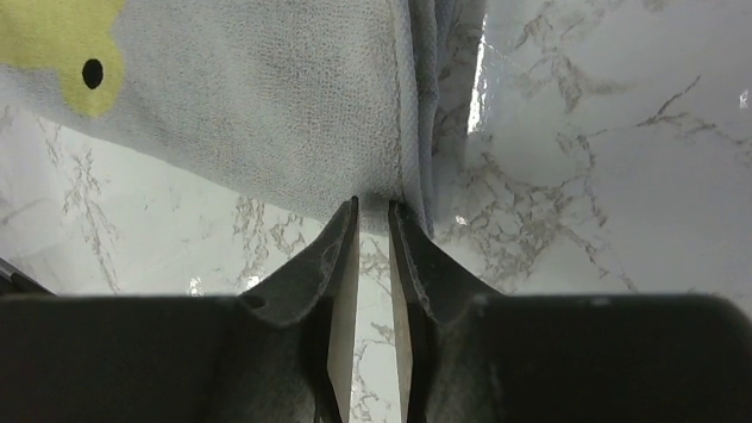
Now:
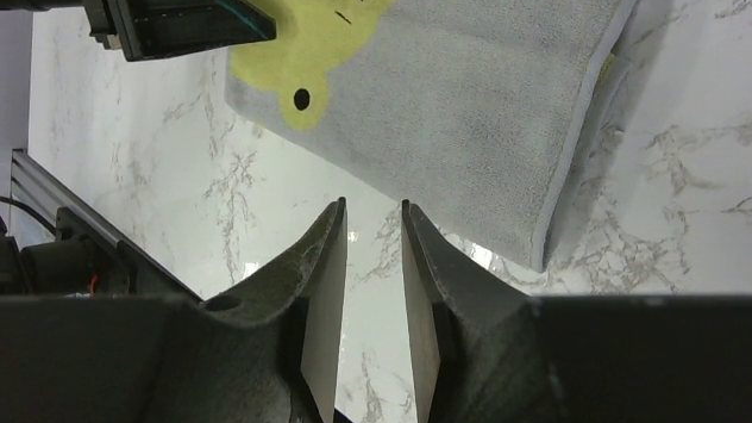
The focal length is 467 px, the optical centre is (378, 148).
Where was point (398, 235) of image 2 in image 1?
[254, 226]
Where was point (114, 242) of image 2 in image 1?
[7, 275]
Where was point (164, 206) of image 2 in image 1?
[35, 229]
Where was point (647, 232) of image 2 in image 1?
[541, 175]
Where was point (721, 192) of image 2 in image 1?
[633, 94]
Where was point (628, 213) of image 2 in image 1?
[511, 151]
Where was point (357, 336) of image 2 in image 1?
hidden
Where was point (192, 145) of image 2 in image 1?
[34, 154]
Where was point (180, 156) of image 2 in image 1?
[28, 169]
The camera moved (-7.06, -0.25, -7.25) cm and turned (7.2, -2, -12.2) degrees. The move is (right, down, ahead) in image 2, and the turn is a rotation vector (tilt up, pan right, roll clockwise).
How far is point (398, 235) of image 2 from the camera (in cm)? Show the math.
Match in image 1: (254, 226)
Lens distortion: small
Corrected for the turn = (254, 226) rotated by (-7.2, 2, 12.2) degrees = (248, 259)
Disparity in x = 248 - 398 = -150 px
Pixels from centre = 248 - 378 = -130 px
Depth = (focal length * move right - pixels from centre * move ahead) / disparity = (467 * (-7.06) - (-130) * (-7.25)) / (-150) = (-3297.02 - 942.5) / (-150) = -4239.52 / (-150) = 28.3 cm
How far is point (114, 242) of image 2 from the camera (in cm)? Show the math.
Match in image 1: (7, 275)
Lens distortion: small
Corrected for the turn = (7, 275) rotated by (-7.2, 2, 12.2) degrees = (-3, 254)
Disparity in x = -3 - 114 = -117 px
Pixels from centre = -3 - 378 = -381 px
Depth = (focal length * move right - pixels from centre * move ahead) / disparity = (467 * (-7.06) - (-381) * (-7.25)) / (-117) = (-3297.02 - 2762.25) / (-117) = -6059.27 / (-117) = 51.8 cm
